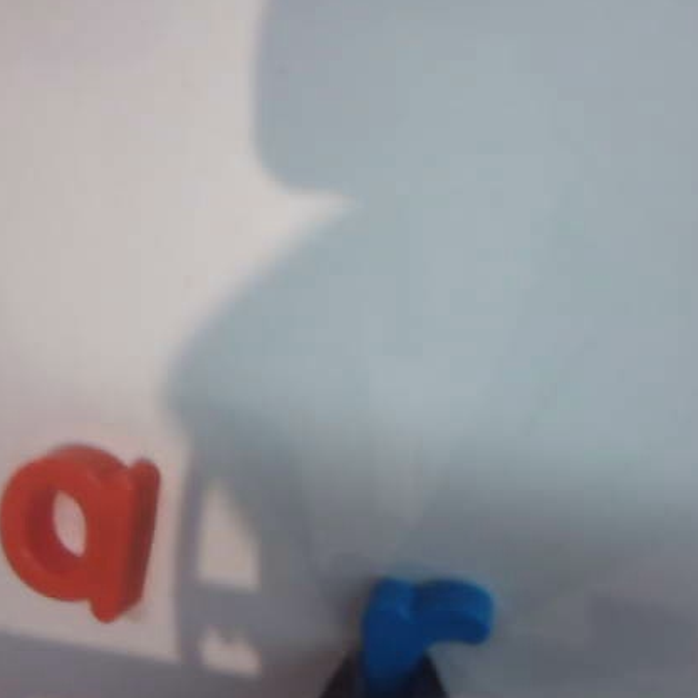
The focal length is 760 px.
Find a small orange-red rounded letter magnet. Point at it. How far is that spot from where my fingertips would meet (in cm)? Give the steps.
Where the fingertips would meet: at (388, 677), depth ≈ 9.6 cm
Small orange-red rounded letter magnet: at (116, 495), depth ≈ 10.6 cm
Forward = object depth - fingertip depth = 10.6 - 9.6 = 1.0 cm
Right of the fingertips ≈ -3.8 cm
Down from the fingertips ≈ -2.1 cm
Distance = sqrt(forward^2 + right^2 + down^2) = sqrt(1.0^2 + (-3.8)^2 + (-2.1)^2) = 4.5 cm
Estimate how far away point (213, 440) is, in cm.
10.5
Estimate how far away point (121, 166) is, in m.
0.099
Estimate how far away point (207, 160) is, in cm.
9.6
